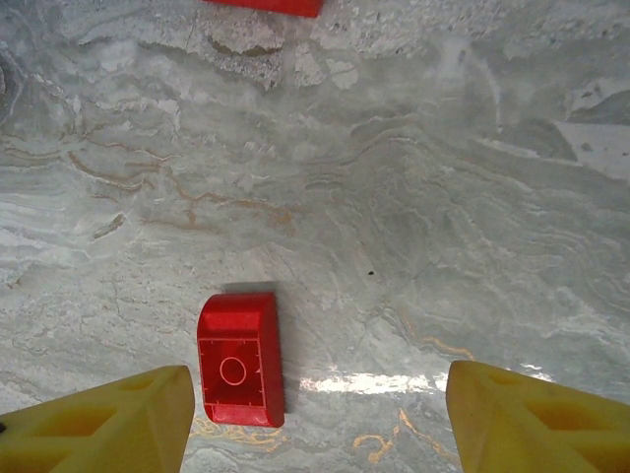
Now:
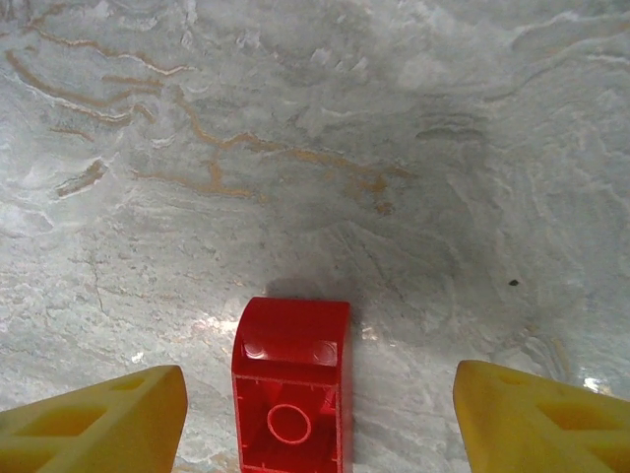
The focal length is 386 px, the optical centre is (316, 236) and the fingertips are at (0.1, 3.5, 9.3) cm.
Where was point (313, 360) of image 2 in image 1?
[247, 327]
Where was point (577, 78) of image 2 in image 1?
[387, 150]
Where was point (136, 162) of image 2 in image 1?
[143, 213]
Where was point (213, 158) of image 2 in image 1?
[190, 208]
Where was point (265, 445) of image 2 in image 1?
[218, 388]
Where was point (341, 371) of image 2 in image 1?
[261, 330]
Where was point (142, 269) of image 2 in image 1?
[146, 283]
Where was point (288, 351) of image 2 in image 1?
[232, 323]
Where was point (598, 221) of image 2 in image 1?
[412, 230]
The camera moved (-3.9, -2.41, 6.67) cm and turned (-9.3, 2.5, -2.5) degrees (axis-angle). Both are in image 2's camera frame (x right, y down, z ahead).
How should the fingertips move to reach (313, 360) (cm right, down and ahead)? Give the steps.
In image 1: (247, 327)
Lens distortion: small
With the camera's turn undone = (247, 327) rotated by (9.3, -2.5, 2.5) degrees = (229, 260)
Parallax in y = 260 - 360 = -100 px
Pixels from centre = 260 - 236 = 24 px
Depth = (focal length × move down - pixels from centre × move ahead) / parallax = (386 × (-2.41) - 24 × 6.67) / (-100) = (-930.26 - 160.08) / (-100) = -1090.34 / (-100) = 10.9 cm
Right of the camera = (x - centre x) × depth / focal length = (313 - 316) × 10.9 / 386 = -0.1 cm
Down from the camera = (y - centre y) × depth / focal length = (360 - 236) × 10.9 / 386 = 3.5 cm
Offset = (right, down, depth) - fingertips = (-0.1, 3.5, 10.9) - (0.1, 3.5, 9.3) = (-0.2, 0.0, 1.6) cm
Between the fingers? maybe
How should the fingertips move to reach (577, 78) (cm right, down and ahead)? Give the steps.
In image 1: (387, 150)
Lens distortion: small
With the camera's turn undone = (387, 150) rotated by (9.3, -2.5, 2.5) degrees = (378, 85)
Parallax in x = 378 - 577 = -199 px
Pixels from centre = 378 - 316 = 62 px
Depth = (focal length × move right - pixels from centre × move ahead) / parallax = (386 × (-3.9) - 62 × 6.67) / (-199) = (-1505.4 - 413.54) / (-199) = -1918.94 / (-199) = 9.6 cm
Right of the camera = (x - centre x) × depth / focal length = (577 - 316) × 9.6 / 386 = 6.5 cm
Down from the camera = (y - centre y) × depth / focal length = (78 - 236) × 9.6 / 386 = -3.9 cm
Offset = (right, down, depth) - fingertips = (6.5, -3.9, 9.6) - (0.1, 3.5, 9.3) = (6.4, -7.4, 0.3) cm
Between the fingers? no
